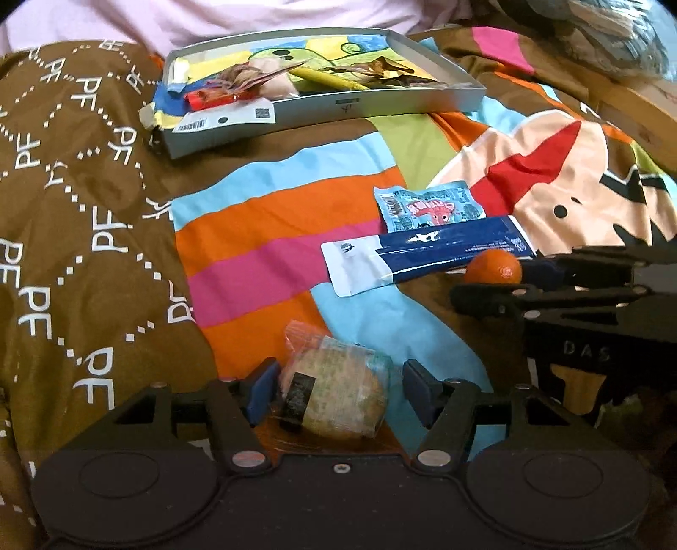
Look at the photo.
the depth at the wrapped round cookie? 125 millimetres.
